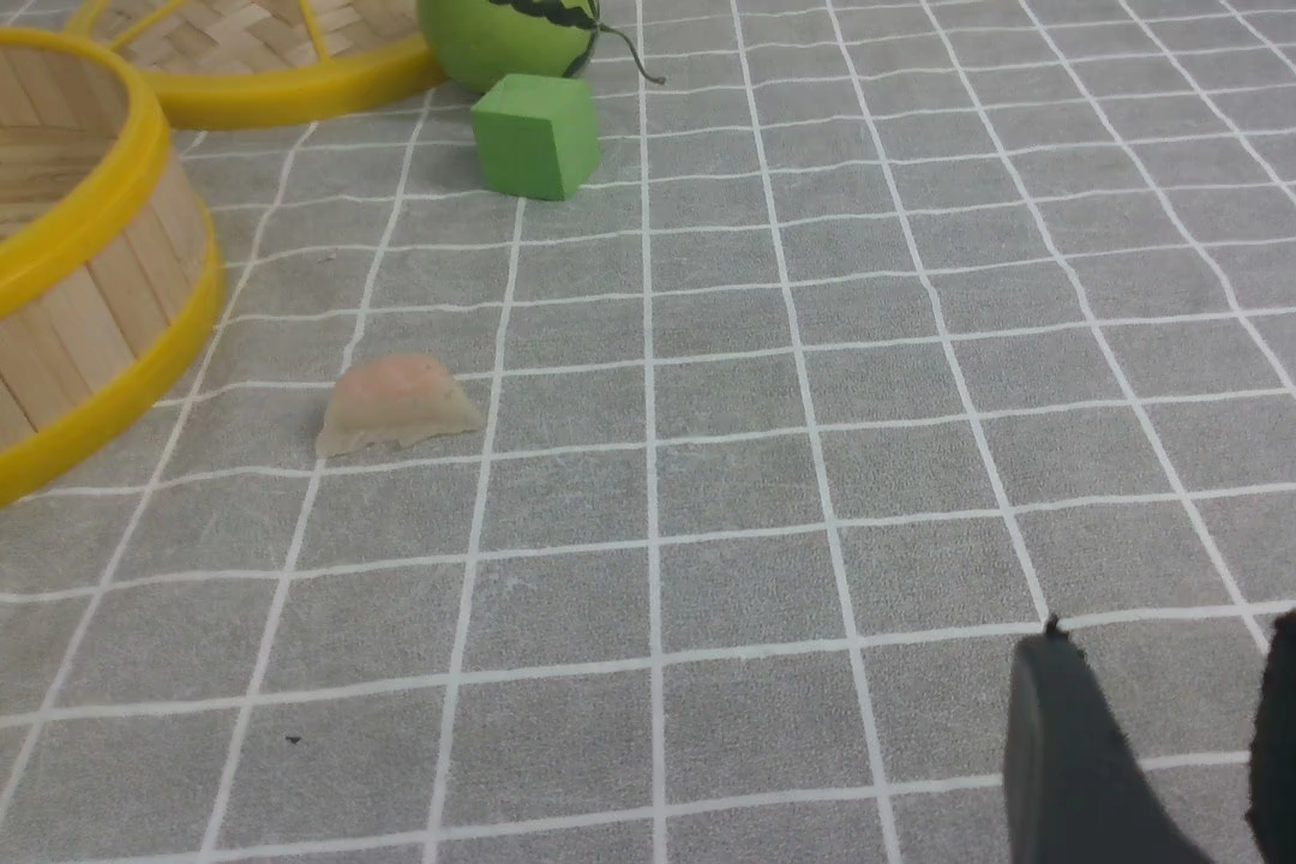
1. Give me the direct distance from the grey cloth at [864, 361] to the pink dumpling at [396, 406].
5.7 inches.
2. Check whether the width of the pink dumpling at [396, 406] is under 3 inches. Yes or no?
Yes.
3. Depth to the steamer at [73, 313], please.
12.0 inches.
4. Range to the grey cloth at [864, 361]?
13.4 inches.
